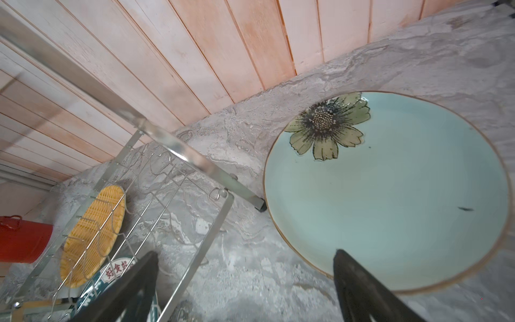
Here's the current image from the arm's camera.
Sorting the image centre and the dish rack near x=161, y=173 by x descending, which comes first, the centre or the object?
the centre

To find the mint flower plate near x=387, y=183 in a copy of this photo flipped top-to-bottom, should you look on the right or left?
right

